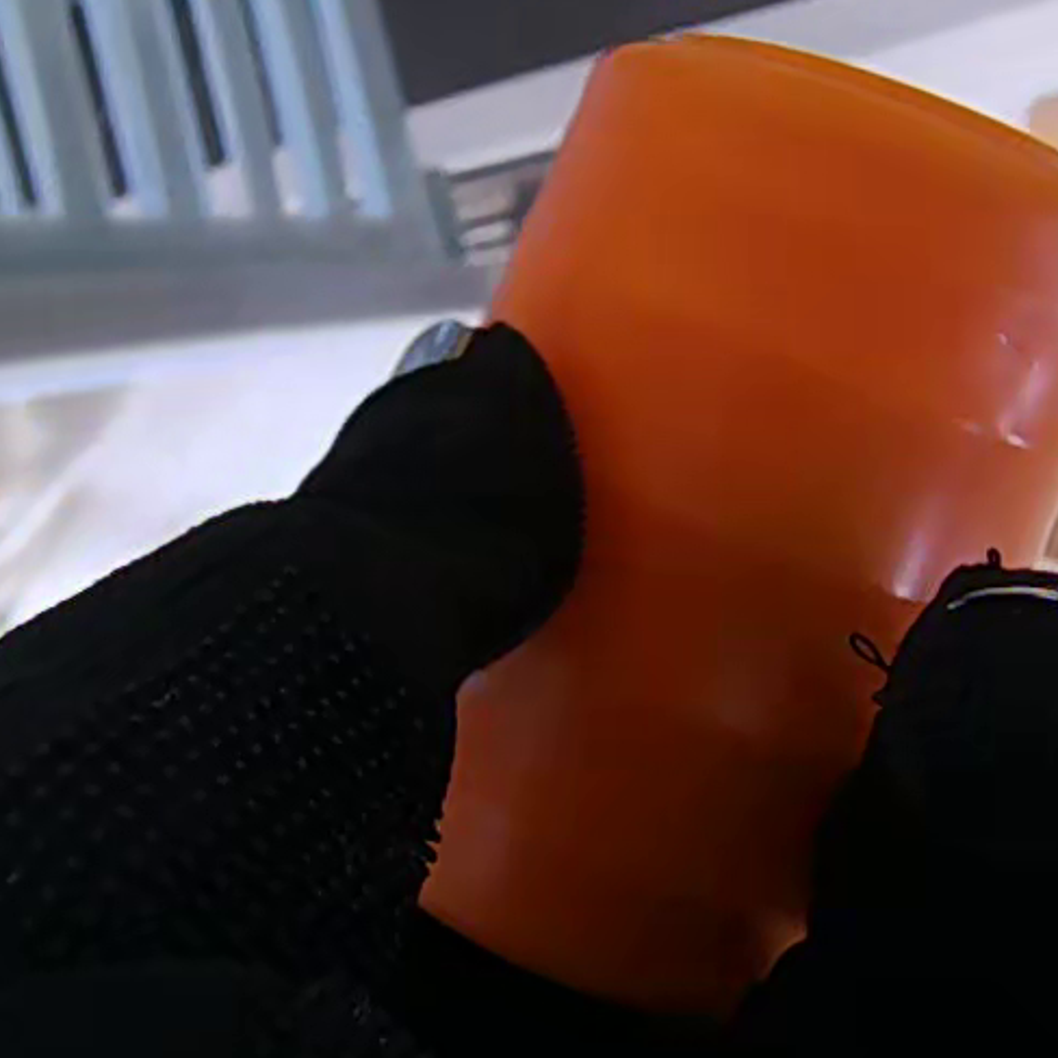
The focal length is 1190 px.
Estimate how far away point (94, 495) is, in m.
0.671
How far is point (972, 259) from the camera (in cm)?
10.3
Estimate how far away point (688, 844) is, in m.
0.113
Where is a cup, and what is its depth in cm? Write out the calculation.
Pixel: (798, 447)
Edges: (532, 966), (914, 87)
Span in pixels = √((914 − 532)² + (966 − 87)²) = 958 px
Physical span ≈ 8.9 cm
Depth = focal length × physical span ÷ span in pixels = 1190 × 8.9 ÷ 958 = 11.1 cm
